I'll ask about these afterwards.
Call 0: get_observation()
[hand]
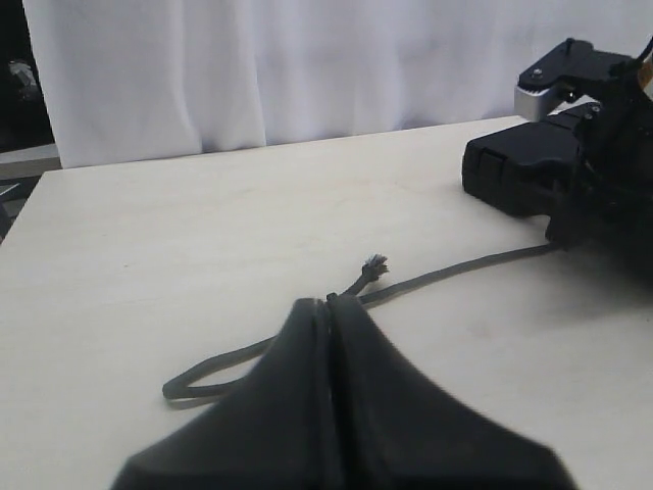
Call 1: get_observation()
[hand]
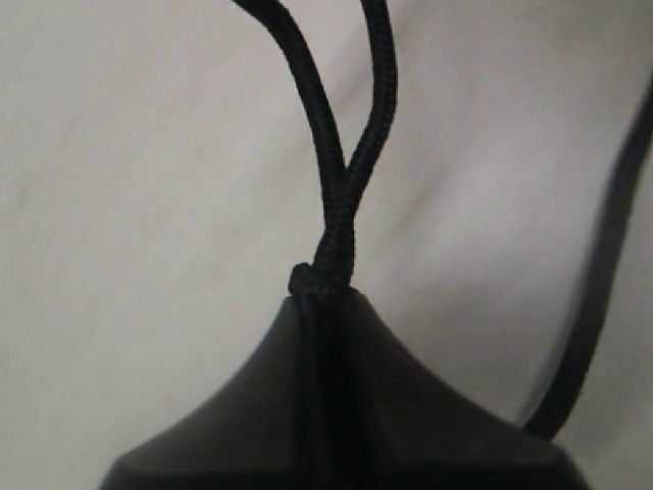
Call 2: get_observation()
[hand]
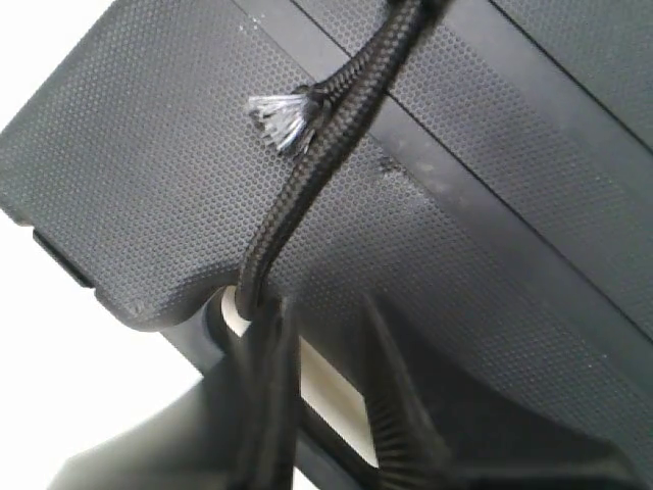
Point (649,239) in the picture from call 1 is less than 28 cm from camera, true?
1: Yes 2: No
1
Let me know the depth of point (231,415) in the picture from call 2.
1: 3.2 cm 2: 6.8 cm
2
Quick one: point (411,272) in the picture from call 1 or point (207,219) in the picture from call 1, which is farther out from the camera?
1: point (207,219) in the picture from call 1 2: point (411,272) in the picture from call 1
1
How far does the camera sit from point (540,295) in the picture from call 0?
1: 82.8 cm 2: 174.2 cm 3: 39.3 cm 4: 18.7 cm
3
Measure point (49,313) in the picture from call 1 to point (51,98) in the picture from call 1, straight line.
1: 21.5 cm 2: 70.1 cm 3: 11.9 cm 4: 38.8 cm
3
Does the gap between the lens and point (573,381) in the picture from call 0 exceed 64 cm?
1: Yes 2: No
2
